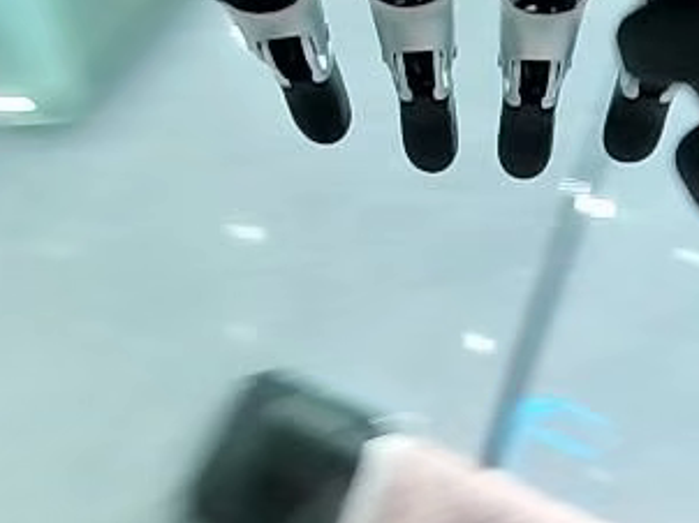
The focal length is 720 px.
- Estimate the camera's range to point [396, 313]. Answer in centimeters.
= 33.9
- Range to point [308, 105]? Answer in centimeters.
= 18.0
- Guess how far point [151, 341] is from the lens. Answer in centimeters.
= 31.9
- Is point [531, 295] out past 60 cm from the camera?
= No
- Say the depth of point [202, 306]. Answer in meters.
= 0.329
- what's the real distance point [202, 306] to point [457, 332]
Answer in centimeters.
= 11.2
